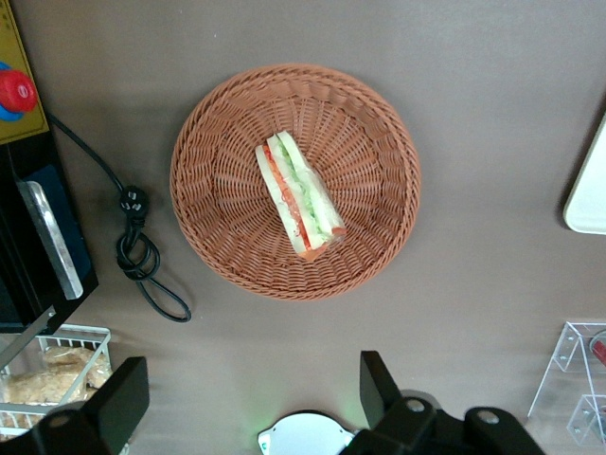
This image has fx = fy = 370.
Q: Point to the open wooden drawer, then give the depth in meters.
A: I don't see the open wooden drawer anywhere in the frame.
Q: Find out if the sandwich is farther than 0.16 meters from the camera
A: yep
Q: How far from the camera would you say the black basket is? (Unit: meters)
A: I don't see any black basket in this image.
